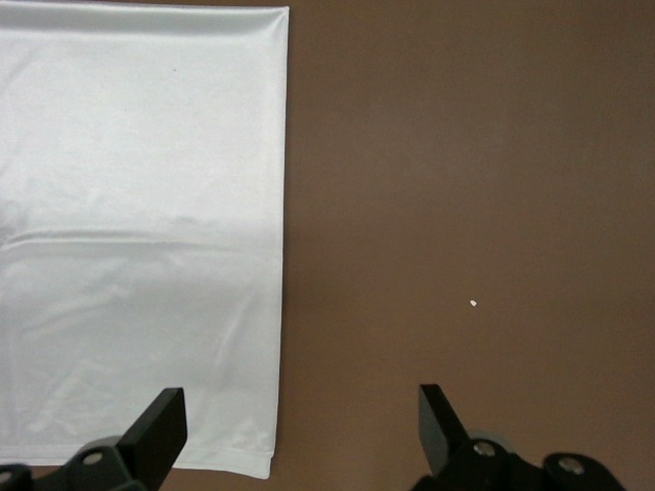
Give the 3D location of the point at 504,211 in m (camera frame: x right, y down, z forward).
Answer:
(0.255, -0.053, 0.578)

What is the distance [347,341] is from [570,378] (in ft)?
1.17

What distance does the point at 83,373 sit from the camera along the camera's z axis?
619 mm

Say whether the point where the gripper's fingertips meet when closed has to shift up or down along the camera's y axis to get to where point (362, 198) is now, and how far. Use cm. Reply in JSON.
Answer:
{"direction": "up", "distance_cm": 13.0}

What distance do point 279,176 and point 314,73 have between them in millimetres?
152

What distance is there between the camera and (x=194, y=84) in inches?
21.77

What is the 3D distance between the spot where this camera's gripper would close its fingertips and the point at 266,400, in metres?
0.50

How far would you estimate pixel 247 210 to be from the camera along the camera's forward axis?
1.902 ft

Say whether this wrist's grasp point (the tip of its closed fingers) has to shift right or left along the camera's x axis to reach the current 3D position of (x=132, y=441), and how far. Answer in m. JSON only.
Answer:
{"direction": "left", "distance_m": 0.046}

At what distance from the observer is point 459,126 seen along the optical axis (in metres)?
0.56

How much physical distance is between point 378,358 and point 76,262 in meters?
0.48

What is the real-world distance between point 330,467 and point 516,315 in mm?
385

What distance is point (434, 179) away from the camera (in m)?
0.57

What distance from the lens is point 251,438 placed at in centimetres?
63.3

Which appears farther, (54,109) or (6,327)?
(6,327)

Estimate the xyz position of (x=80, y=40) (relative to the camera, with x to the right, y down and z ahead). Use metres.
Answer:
(-0.346, -0.287, 0.543)

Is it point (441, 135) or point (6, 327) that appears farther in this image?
point (6, 327)

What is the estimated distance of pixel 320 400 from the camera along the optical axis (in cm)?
62.5

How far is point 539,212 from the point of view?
57.8cm

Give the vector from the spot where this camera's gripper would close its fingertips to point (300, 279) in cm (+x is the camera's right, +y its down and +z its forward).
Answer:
(-3.3, -1.1, 43.2)

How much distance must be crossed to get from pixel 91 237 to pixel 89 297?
0.302ft

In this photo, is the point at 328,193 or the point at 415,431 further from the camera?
the point at 415,431

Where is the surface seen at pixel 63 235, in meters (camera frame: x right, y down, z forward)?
(-0.397, -0.017, 0.586)

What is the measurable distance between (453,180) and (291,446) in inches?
19.23

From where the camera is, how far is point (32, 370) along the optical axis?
0.62 meters
